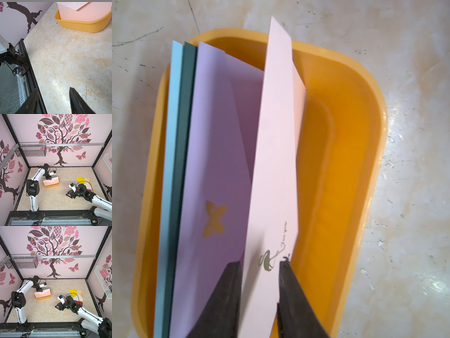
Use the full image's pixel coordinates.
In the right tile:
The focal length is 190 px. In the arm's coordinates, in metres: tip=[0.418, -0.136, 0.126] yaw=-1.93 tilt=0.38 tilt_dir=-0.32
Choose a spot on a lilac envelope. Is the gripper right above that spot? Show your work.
Lilac envelope: pixel (218, 134)
Going straight down, the gripper lands at: (254, 273)
Error right in the picture ≈ -0.025 m
Error up in the picture ≈ 0.066 m
Picture right, in the arm's axes = (cos(yaw), sin(yaw)) = (cos(-1.93), sin(-1.93)) = (-0.352, -0.936)
Picture up, in the arm's axes = (-sin(yaw), cos(yaw)) = (0.936, -0.352)
Move = error right · picture right + error up · picture up = -0.025 · (-0.352, -0.936) + 0.066 · (0.936, -0.352) = (0.071, 0.000) m
New position = tip + move = (0.418, -0.136) + (0.071, 0.000) = (0.489, -0.136) m
Length of the move = √(0.071² + 0.000²) = 0.071 m
Lined up (within 0.02 m)? 0.071 ≥ 0.02, so no
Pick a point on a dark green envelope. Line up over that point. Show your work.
Dark green envelope: pixel (186, 119)
Going straight down, the gripper lands at: (254, 273)
Error right in the picture ≈ -0.045 m
Error up in the picture ≈ 0.075 m
Picture right, in the arm's axes = (cos(yaw), sin(yaw)) = (cos(-1.93), sin(-1.93)) = (-0.352, -0.936)
Picture up, in the arm's axes = (-sin(yaw), cos(yaw)) = (0.936, -0.352)
Move = error right · picture right + error up · picture up = -0.045 · (-0.352, -0.936) + 0.075 · (0.936, -0.352) = (0.086, 0.016) m
New position = tip + move = (0.418, -0.136) + (0.086, 0.016) = (0.504, -0.120) m
Length of the move = √(0.086² + 0.016²) = 0.087 m
Lined up before moving (within 0.02 m)? 0.087 ≥ 0.02, so no
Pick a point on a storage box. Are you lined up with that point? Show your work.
Storage box: pixel (376, 125)
Going straight down, the gripper lands at: (254, 273)
Error right in the picture ≈ 0.089 m
Error up in the picture ≈ 0.073 m
Picture right, in the arm's axes = (cos(yaw), sin(yaw)) = (cos(-1.93), sin(-1.93)) = (-0.352, -0.936)
Picture up, in the arm's axes = (-sin(yaw), cos(yaw)) = (0.936, -0.352)
Move = error right · picture right + error up · picture up = 0.089 · (-0.352, -0.936) + 0.073 · (0.936, -0.352) = (0.037, -0.109) m
New position = tip + move = (0.418, -0.136) + (0.037, -0.109) = (0.455, -0.245) m
Length of the move = √(0.037² + (-0.109)²) = 0.115 m
Lined up (within 0.02 m)? 0.115 ≥ 0.02, so no
